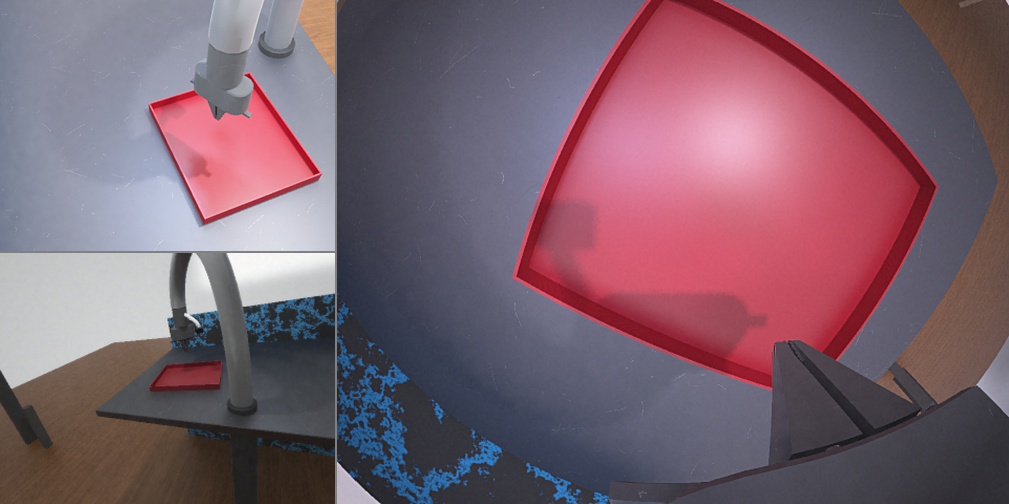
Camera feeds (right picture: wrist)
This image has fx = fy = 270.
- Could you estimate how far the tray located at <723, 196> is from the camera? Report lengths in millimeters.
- approx. 192 millimetres
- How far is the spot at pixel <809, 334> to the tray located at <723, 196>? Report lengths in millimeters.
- approx. 155 millimetres
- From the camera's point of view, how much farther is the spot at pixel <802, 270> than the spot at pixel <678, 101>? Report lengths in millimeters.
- approx. 39 millimetres
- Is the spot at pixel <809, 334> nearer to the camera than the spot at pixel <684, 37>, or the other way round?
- the spot at pixel <684, 37>
